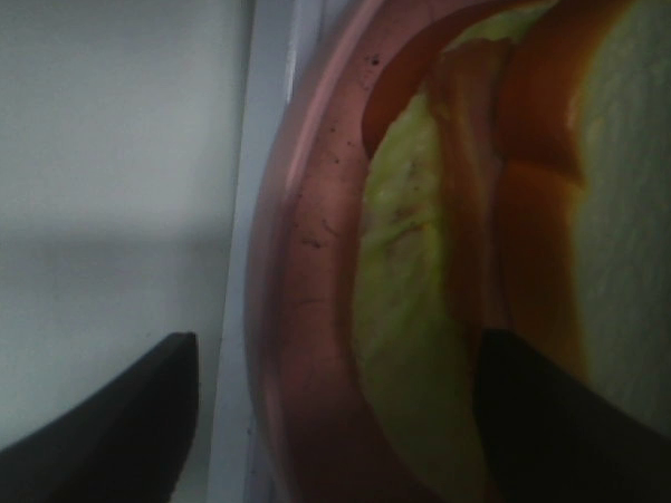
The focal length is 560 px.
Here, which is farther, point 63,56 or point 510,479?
point 63,56

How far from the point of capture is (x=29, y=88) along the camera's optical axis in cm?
15.6

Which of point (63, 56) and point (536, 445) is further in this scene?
point (63, 56)

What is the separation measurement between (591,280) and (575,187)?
22 mm

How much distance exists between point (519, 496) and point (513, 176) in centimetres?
6.6

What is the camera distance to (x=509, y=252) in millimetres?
131

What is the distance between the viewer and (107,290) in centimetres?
17.7

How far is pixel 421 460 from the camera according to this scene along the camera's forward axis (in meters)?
0.145

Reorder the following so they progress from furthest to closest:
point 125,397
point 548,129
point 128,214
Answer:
point 128,214, point 548,129, point 125,397

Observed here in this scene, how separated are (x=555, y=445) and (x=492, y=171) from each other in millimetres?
63

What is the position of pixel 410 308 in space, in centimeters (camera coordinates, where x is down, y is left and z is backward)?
(1.4, -1.8, -13.4)

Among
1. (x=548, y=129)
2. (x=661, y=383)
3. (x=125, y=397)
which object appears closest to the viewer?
(x=125, y=397)

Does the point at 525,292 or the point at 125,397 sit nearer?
the point at 125,397

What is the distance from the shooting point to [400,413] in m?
0.141

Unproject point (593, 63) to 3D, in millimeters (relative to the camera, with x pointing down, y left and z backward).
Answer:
(-39, -54, -116)

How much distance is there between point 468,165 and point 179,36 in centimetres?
10.4

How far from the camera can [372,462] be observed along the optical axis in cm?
14.4

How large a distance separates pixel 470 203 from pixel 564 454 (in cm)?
6.0

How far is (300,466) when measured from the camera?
0.140m

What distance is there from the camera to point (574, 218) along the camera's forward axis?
122 mm

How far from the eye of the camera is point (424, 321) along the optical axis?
0.445 feet

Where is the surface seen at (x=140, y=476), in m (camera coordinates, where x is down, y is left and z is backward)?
(0.035, 0.031, -0.090)

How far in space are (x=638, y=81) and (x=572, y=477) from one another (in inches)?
3.49
